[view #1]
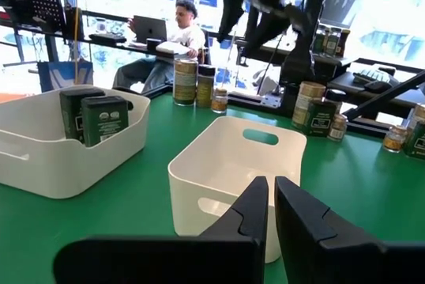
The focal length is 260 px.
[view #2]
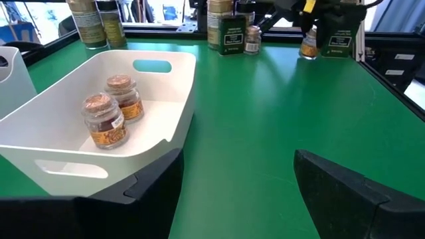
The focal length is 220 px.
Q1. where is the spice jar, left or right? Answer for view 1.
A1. Right.

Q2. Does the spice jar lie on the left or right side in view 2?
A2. Left.

